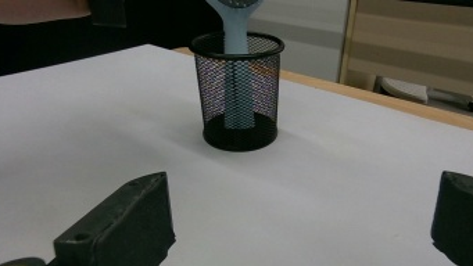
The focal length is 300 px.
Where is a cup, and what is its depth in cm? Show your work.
Location: (239, 89)
Edges: (200, 91), (278, 91)
Span in pixels = 278 - 200 = 78 px
Real span ≈ 7.5 cm
Distance = focal length · real span / span in pixels = 300 · 7.5 / 78 = 28.8 cm
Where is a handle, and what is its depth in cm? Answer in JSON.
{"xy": [237, 63], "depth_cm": 25.4}
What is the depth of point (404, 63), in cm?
133.4
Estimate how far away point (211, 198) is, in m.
0.250
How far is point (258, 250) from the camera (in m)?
0.209
